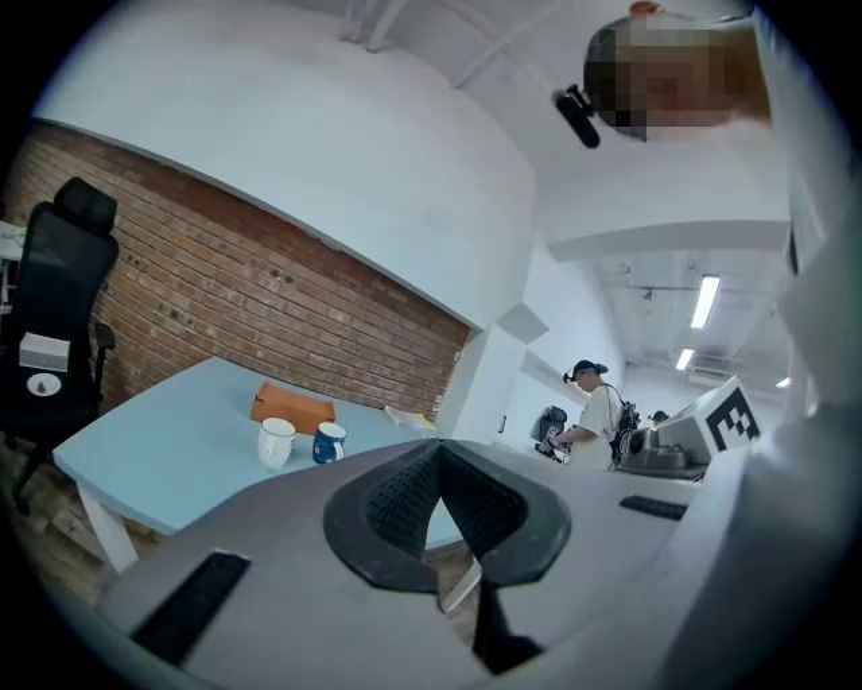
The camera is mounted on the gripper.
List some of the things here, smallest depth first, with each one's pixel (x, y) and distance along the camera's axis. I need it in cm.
1. white mug: [276, 437], 32.1 cm
2. blue mug: [329, 438], 42.3 cm
3. brown box: [306, 414], 52.0 cm

